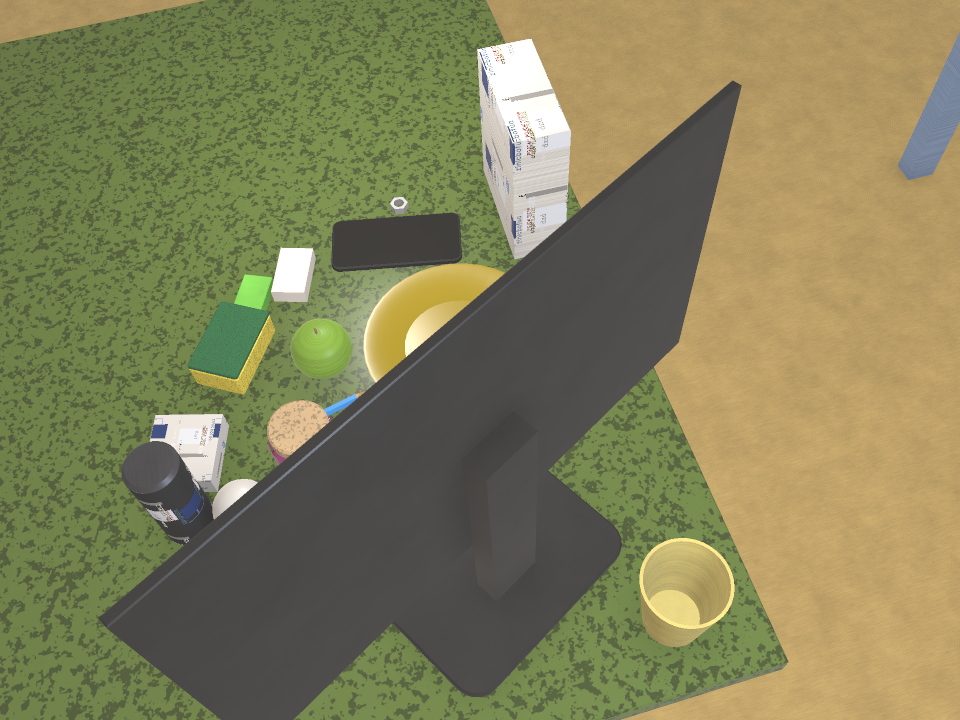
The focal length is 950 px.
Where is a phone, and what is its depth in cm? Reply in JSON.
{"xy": [396, 242], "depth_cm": 115.3}
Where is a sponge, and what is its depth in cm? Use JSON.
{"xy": [232, 347], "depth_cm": 104.3}
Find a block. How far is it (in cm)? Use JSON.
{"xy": [255, 292], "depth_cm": 110.9}
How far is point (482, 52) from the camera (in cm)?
105.6
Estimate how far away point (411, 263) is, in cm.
113.7
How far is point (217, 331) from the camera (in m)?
1.056
